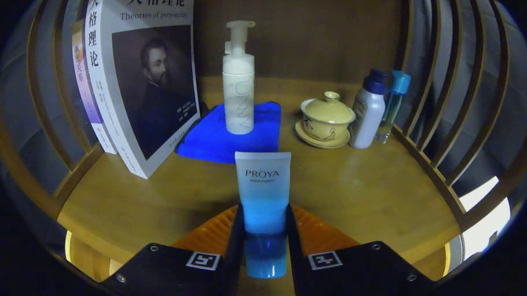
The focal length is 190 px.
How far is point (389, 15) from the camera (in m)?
0.239
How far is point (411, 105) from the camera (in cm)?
27.7
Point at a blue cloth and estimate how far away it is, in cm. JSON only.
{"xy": [212, 140], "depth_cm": 24.3}
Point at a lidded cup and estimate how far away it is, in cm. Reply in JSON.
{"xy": [327, 119], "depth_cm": 23.5}
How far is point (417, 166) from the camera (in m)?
0.226
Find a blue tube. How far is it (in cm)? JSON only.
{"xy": [262, 200], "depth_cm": 12.3}
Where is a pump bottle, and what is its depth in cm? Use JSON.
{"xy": [238, 85], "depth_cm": 22.8}
